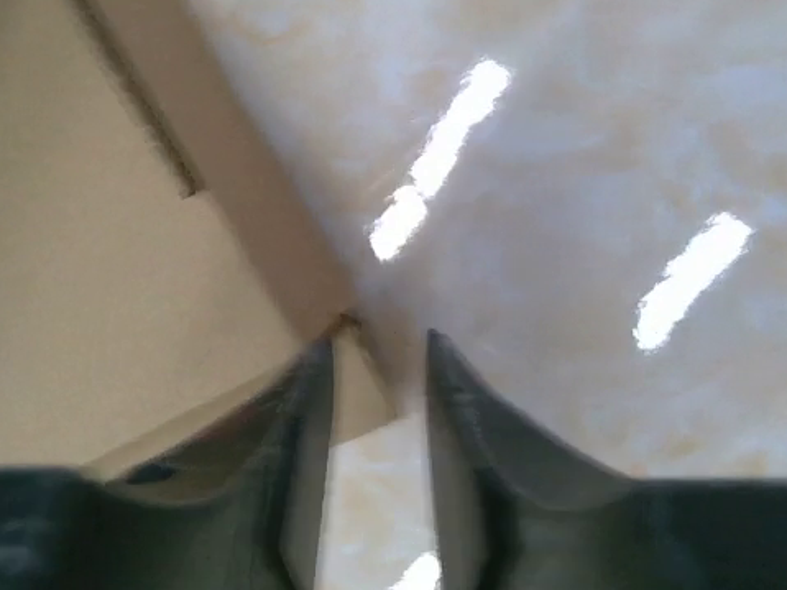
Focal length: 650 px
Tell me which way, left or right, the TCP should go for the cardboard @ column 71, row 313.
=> left
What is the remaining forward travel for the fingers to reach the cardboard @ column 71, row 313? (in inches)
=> 0.5
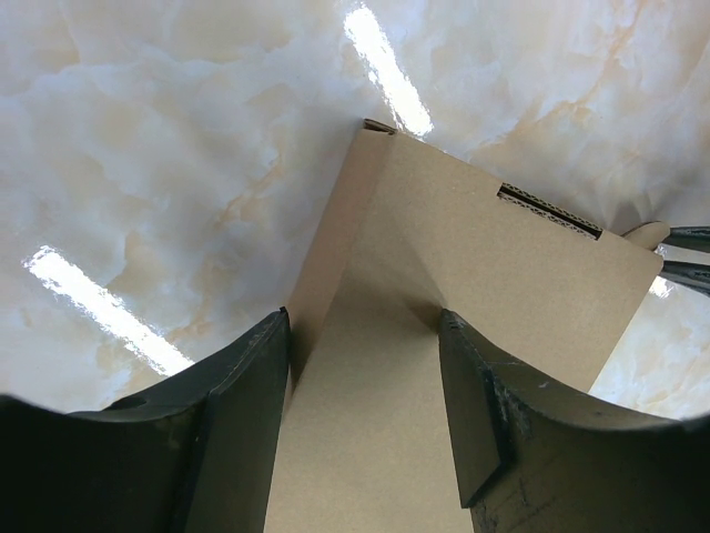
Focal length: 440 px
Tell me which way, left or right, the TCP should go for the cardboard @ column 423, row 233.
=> right
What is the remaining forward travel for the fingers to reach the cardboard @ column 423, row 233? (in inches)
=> 0.5
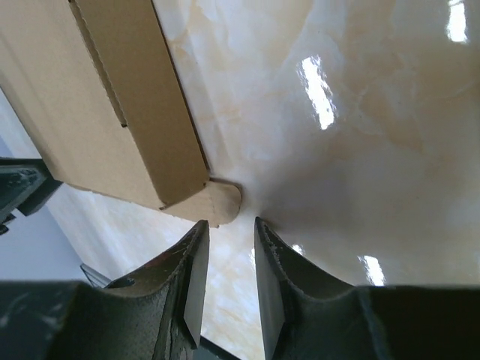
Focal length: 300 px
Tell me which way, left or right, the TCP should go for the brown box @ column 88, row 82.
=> left
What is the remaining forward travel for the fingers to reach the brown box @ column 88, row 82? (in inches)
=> 1.5
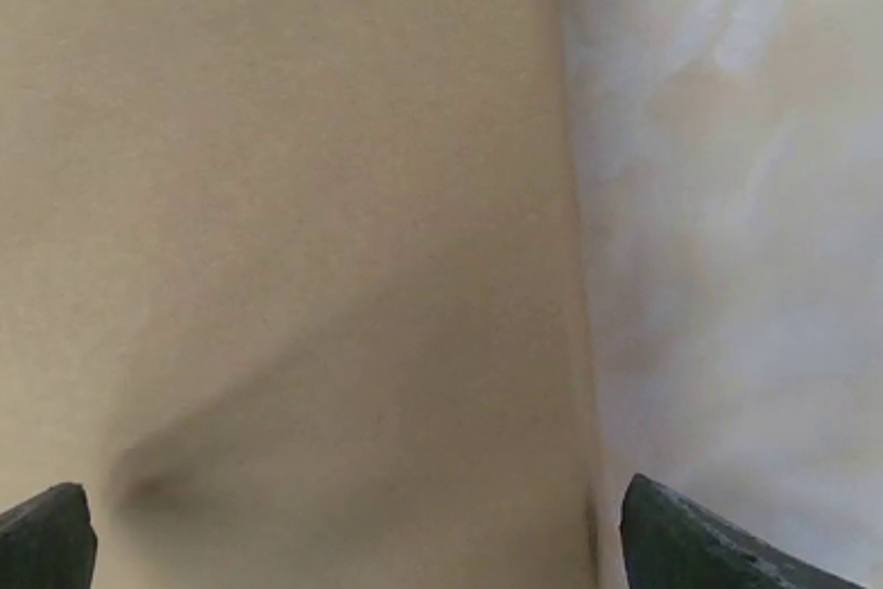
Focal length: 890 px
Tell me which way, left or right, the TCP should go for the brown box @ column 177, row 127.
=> left
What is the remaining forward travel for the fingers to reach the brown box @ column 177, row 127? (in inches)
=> 1.5
